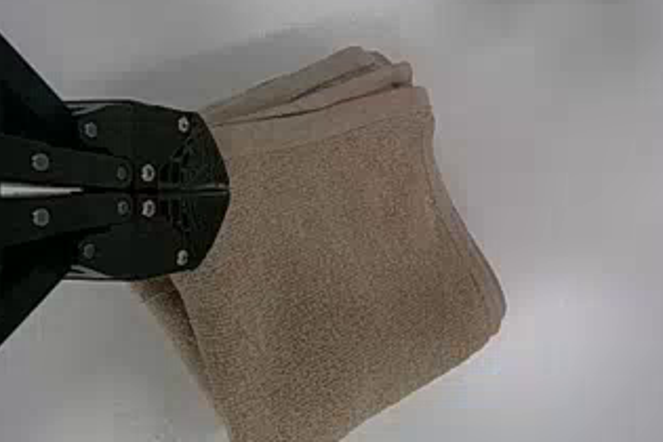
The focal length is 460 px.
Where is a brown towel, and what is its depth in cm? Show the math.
Pixel: (339, 299)
Edges: (240, 96), (377, 411)
Span in pixels = sqrt((377 - 240)^2 + (411 - 96)^2) = 344 px
Real span: about 18.0 cm
Depth = focal length * real span / span in pixels = 460 * 18.0 / 344 = 24.1 cm
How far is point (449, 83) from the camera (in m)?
0.318
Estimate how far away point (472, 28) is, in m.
0.327
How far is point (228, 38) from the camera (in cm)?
25.9
